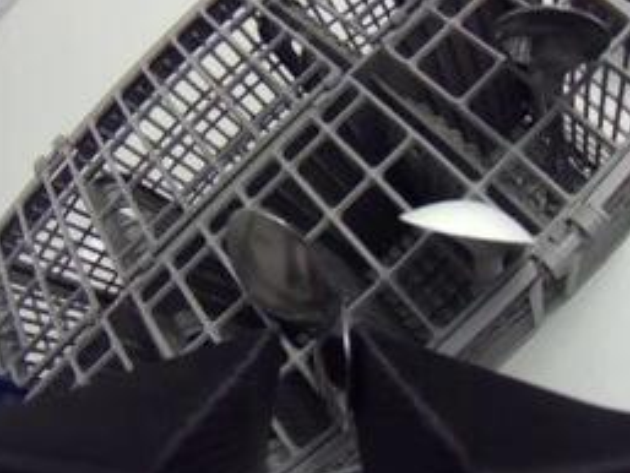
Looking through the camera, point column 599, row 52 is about 11.8 cm away.
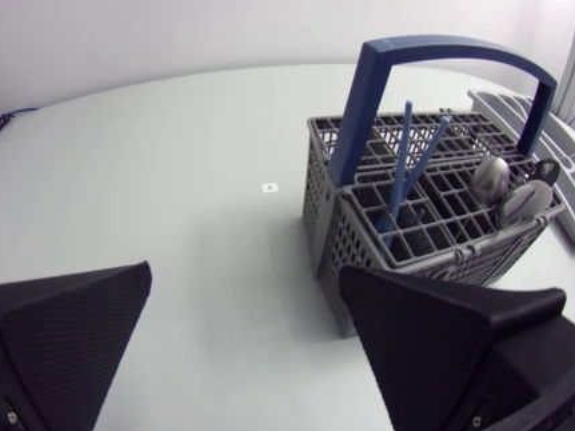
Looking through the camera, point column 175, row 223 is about 31.1 cm away.
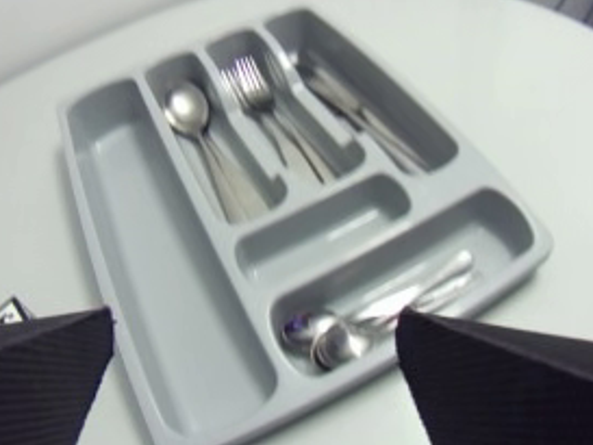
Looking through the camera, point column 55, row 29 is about 60.9 cm away.
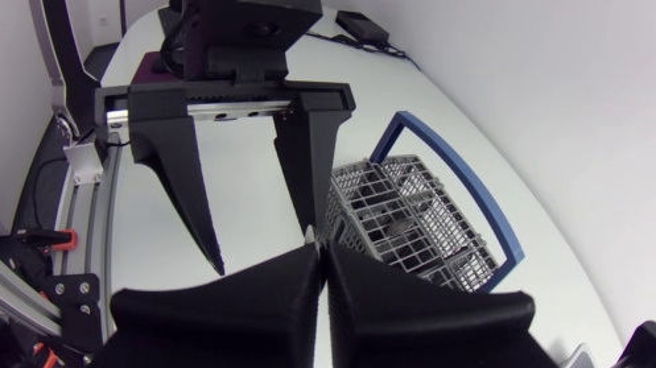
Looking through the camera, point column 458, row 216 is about 36.3 cm away.
